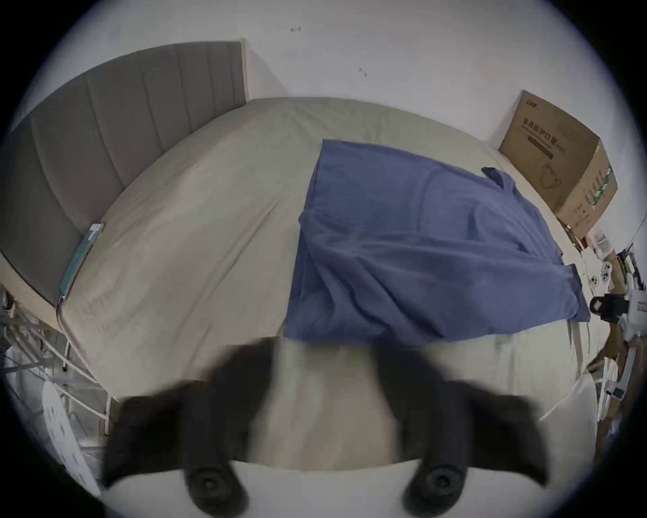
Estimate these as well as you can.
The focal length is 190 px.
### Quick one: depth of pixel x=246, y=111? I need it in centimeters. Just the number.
54.3

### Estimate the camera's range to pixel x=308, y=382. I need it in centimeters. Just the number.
11.8

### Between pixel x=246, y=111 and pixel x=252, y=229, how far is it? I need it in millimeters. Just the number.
660

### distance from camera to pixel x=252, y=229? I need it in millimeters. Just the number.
200

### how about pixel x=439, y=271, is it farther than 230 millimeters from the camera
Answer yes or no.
no

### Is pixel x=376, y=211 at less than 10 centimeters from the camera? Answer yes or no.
no

